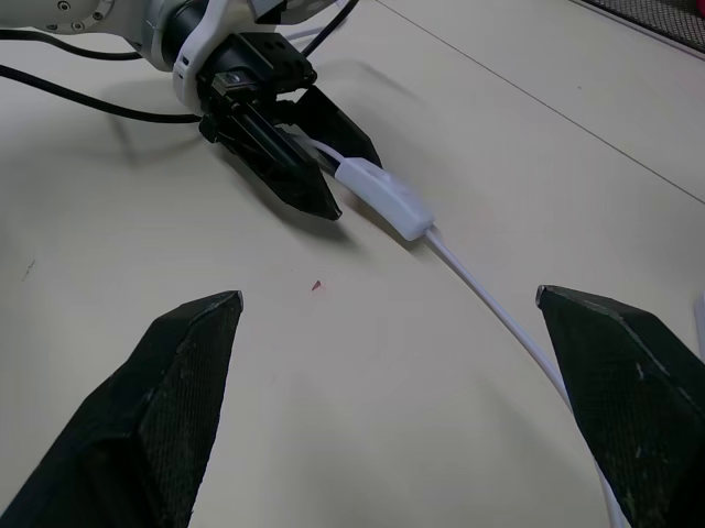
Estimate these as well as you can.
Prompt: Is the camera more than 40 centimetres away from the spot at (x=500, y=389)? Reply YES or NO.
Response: NO

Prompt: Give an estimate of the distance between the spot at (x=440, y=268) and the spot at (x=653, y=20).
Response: 42.4 centimetres

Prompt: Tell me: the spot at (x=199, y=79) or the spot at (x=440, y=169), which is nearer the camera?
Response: the spot at (x=199, y=79)

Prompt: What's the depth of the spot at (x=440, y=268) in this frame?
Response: 23.7 centimetres

